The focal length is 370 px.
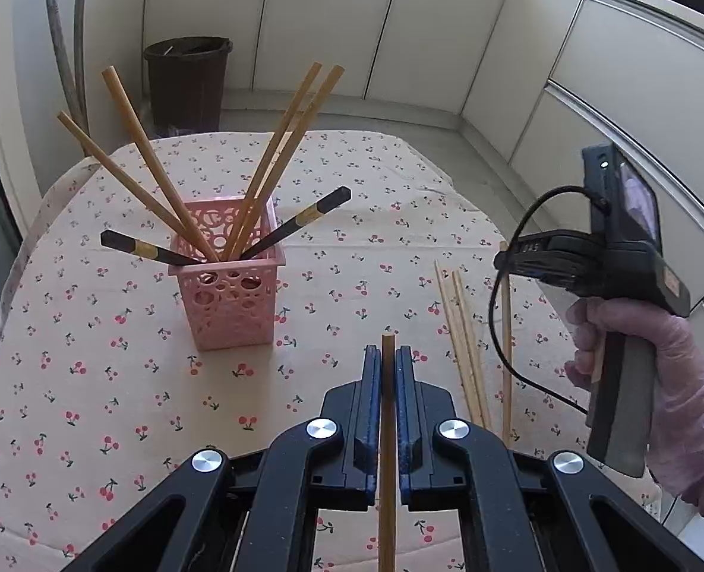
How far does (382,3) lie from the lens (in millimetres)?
914

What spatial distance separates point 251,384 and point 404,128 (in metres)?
1.24

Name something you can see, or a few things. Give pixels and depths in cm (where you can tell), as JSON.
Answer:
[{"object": "pink holder", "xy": [230, 290], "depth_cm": 23.8}, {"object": "bamboo chopstick", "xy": [387, 504]}, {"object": "cherry-print tablecloth", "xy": [93, 385], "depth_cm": 23.7}]

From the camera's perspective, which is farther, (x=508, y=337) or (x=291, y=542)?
(x=508, y=337)

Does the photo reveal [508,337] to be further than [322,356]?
Yes

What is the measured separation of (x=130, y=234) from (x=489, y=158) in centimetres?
118.4

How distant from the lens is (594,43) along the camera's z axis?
2.063ft

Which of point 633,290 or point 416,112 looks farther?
point 416,112

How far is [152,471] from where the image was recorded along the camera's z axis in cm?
20.9

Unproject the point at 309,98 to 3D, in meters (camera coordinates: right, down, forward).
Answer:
(-0.161, -0.650, 1.161)

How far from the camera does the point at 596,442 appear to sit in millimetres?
167

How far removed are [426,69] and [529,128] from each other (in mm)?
448

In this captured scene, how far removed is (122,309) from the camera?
0.29 m

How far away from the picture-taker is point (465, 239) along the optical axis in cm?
44.9

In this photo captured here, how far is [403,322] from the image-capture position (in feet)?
1.12

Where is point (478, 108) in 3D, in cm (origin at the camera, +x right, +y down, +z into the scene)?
(45.6, -65.6, 118.1)

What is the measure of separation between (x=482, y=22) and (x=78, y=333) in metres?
1.40

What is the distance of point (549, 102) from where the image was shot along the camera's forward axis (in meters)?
0.84
